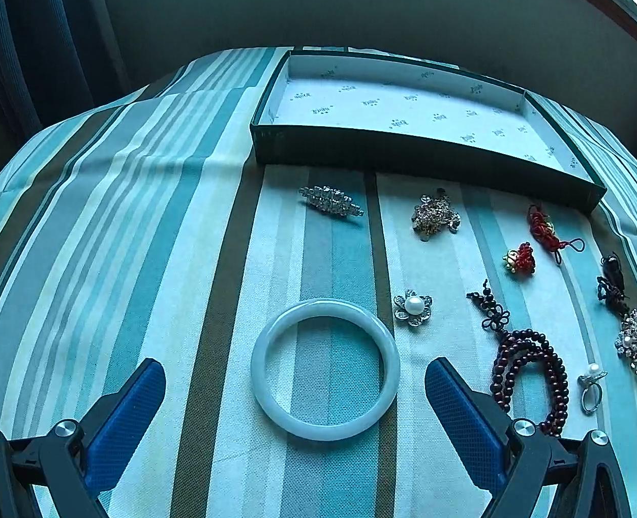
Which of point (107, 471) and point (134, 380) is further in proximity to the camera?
point (134, 380)

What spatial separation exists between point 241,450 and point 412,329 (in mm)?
103

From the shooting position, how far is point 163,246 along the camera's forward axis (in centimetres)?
18.4

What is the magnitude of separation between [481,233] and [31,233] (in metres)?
0.370

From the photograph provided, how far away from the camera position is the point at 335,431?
11.7 cm

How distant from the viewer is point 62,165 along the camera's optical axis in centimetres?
24.5

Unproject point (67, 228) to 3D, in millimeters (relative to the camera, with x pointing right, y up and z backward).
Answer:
(-202, 28, -193)

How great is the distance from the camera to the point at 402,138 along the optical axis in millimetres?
203

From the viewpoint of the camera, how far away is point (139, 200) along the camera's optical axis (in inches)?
8.25

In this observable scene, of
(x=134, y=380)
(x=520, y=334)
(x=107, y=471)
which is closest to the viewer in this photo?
(x=107, y=471)

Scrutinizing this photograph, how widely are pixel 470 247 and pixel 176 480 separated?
215 millimetres

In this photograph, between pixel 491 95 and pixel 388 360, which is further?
pixel 491 95

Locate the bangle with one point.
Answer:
(325, 368)

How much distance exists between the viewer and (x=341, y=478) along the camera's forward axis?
111mm

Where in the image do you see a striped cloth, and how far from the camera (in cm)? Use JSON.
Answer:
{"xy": [133, 231], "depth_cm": 19.1}

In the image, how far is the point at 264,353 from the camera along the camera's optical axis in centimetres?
14.1

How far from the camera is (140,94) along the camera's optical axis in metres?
0.430

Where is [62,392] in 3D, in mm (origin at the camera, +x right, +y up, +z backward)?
(-143, -73, -119)

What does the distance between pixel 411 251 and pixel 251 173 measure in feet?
0.420
